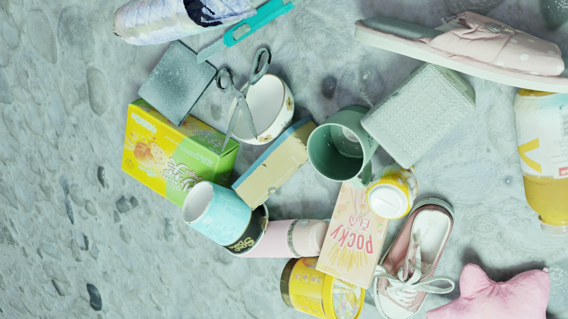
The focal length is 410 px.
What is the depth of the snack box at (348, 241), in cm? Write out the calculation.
Edge pixels: (365, 188), (337, 278)
Actual size ≈ 14.5 cm
Apparent size = √((365 − 337)² + (278 − 188)²) = 94 px
Depth = focal length × actual size / apparent size = 410 × 14.5 / 94 = 63.2 cm
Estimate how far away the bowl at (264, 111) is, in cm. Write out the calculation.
Edge pixels: (277, 76), (249, 144)
Actual size ≈ 11.6 cm
Apparent size = √((277 − 249)² + (144 − 76)²) = 74 px
Depth = focal length × actual size / apparent size = 410 × 11.6 / 74 = 64.3 cm
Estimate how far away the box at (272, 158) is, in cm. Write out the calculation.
Edge pixels: (241, 199), (316, 125)
Actual size ≈ 17.0 cm
Apparent size = √((316 − 241)² + (199 − 125)²) = 105 px
Depth = focal length × actual size / apparent size = 410 × 17.0 / 105 = 66.4 cm
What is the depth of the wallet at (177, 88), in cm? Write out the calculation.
Edge pixels: (196, 53), (156, 109)
Actual size ≈ 11.9 cm
Apparent size = √((196 − 156)² + (109 − 53)²) = 69 px
Depth = focal length × actual size / apparent size = 410 × 11.9 / 69 = 70.7 cm
